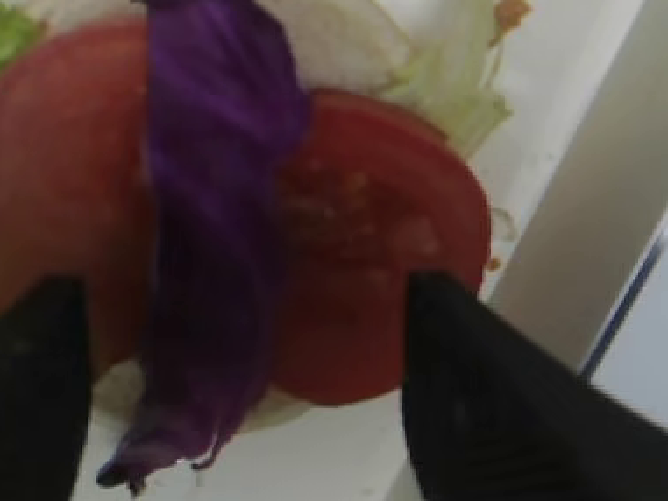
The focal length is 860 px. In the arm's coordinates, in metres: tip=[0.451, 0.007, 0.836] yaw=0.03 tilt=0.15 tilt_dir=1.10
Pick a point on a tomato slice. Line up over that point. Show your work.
Tomato slice: at (383, 204)
Spot straight below the gripper: (242, 302)
Error right in the image ≈ 0.023 m
Error up in the image ≈ 0.012 m
Image right, in the arm's axes = (cos(yaw), sin(yaw)) = (cos(0.03), sin(0.03)) = (1.000, 0.030)
Image up, in the arm's axes = (-sin(yaw), cos(yaw)) = (-0.030, 1.000)
Move = error right × image right + error up × image up = 0.023 × (1.000, 0.030) + 0.012 × (-0.030, 1.000) = (0.023, 0.013) m
New position = tip + move = (0.451, 0.007) + (0.023, 0.013) = (0.474, 0.020) m
Length of the move = √(0.023² + 0.013²) = 0.026 m
Lined up to begin with (within 0.02 m)? 0.026 ≥ 0.02, so no
